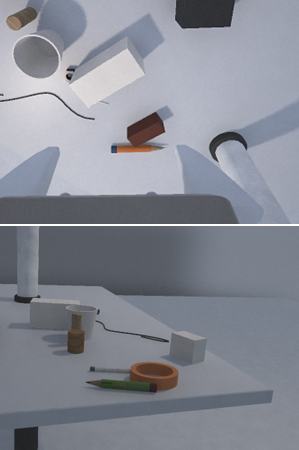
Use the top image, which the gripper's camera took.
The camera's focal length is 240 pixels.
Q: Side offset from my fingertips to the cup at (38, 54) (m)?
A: 0.173m left
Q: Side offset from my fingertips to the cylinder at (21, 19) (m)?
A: 0.166m left
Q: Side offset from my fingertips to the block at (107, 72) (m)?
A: 0.032m left
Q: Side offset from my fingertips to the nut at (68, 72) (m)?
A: 0.118m left
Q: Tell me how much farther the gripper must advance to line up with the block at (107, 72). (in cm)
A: around 27.7cm
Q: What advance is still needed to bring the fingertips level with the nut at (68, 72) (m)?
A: around 0.337m
